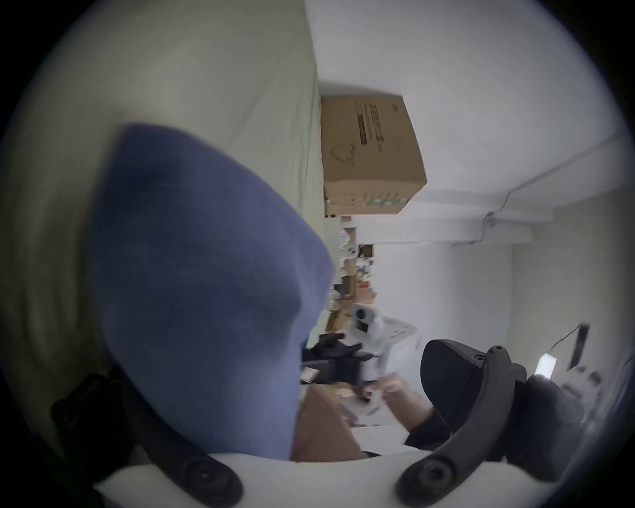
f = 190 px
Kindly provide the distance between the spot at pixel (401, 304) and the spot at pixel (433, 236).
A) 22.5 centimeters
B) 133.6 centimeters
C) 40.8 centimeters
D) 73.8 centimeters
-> B) 133.6 centimeters
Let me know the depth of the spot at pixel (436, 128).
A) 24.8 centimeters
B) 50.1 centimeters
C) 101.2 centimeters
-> C) 101.2 centimeters
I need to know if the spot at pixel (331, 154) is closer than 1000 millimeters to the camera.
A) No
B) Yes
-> B) Yes
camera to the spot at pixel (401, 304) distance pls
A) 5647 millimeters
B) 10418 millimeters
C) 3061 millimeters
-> C) 3061 millimeters
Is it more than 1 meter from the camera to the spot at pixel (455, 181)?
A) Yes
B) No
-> A) Yes
